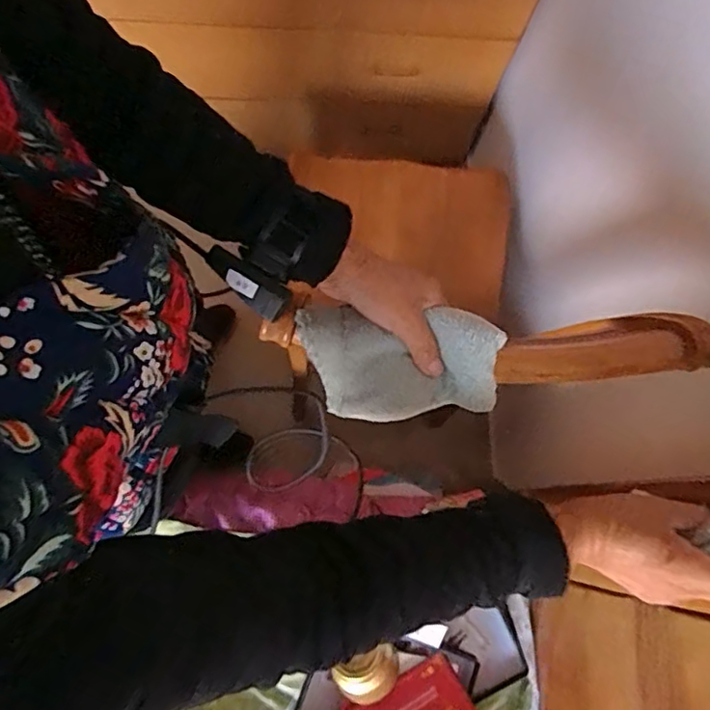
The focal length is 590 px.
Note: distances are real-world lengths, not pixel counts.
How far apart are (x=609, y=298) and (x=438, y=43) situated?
588 mm

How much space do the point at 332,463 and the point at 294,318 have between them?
601 mm

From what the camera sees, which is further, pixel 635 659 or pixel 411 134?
pixel 411 134

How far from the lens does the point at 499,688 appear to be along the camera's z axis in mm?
755

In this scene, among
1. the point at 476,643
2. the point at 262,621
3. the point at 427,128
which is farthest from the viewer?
the point at 427,128

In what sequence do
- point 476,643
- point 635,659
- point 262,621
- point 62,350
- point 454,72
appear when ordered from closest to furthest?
point 62,350, point 262,621, point 635,659, point 476,643, point 454,72

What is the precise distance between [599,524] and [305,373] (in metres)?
0.609

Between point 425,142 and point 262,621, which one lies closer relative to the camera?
point 262,621

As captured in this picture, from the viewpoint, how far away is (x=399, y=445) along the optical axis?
1.296 meters

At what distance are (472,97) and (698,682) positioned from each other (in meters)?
1.043

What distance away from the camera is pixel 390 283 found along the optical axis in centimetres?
44.1

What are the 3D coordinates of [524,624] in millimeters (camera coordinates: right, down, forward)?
(219, 349, 768)

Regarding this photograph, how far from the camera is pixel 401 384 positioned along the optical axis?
1.524ft

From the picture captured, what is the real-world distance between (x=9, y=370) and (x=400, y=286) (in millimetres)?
285

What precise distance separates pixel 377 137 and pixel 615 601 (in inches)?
40.80

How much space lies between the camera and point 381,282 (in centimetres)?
43.9

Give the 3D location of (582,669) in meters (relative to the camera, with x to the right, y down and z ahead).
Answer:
(0.245, 0.338, 0.638)

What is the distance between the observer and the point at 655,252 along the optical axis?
782 mm

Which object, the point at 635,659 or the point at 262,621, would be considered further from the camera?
the point at 635,659

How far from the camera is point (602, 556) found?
1.394 ft

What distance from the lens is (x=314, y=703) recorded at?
0.704 m

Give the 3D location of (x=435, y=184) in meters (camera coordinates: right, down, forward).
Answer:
(0.142, -0.301, 1.048)

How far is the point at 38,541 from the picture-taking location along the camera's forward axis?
198 mm
